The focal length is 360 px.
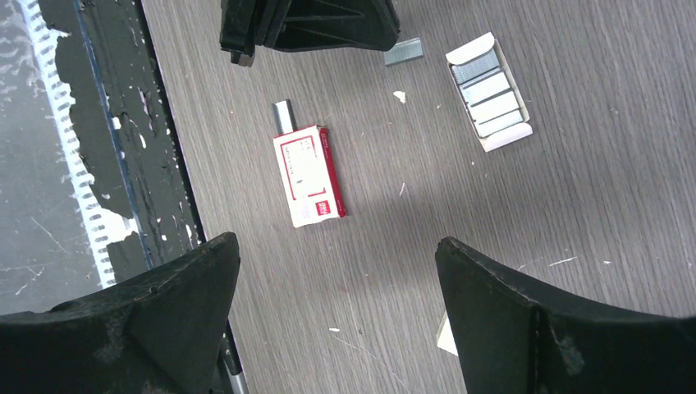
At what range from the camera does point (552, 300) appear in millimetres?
79

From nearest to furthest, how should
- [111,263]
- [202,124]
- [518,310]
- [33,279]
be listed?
[518,310]
[202,124]
[111,263]
[33,279]

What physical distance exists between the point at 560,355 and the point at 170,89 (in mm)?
328

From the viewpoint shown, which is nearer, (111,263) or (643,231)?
(643,231)

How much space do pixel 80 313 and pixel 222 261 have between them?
0.205 ft

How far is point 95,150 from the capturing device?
0.331 m

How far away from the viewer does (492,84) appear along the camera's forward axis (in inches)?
8.69

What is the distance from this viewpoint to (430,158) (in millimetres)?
247

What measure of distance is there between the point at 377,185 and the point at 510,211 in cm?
9.2

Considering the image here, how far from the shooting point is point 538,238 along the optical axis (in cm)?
23.2

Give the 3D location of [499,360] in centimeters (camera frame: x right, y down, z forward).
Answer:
(4.0, 4.1, 9.1)

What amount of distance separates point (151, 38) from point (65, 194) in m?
0.179

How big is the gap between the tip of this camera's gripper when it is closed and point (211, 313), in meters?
0.055

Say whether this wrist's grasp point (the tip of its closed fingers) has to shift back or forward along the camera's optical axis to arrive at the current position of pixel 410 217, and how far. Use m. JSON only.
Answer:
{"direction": "forward", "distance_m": 0.106}

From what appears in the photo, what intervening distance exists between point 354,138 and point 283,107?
61mm

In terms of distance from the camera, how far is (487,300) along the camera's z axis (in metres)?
0.097

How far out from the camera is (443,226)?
0.818 feet

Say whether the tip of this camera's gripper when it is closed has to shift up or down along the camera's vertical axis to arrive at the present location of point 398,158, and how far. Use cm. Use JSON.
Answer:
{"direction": "up", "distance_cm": 4.8}

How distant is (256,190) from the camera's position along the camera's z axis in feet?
0.948

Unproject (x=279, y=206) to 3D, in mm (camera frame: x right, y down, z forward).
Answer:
(-51, 4, 285)

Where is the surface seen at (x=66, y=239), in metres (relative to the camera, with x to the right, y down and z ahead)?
(-0.279, 0.038, 0.354)

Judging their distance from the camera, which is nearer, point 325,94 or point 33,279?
point 325,94

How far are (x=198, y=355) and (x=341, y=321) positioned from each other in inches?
7.21

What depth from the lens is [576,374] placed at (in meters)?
0.062

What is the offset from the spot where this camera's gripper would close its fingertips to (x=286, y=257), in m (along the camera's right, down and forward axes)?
(-0.043, 0.027, 0.138)

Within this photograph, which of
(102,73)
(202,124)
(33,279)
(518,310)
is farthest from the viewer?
(33,279)

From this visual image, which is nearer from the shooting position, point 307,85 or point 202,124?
point 307,85
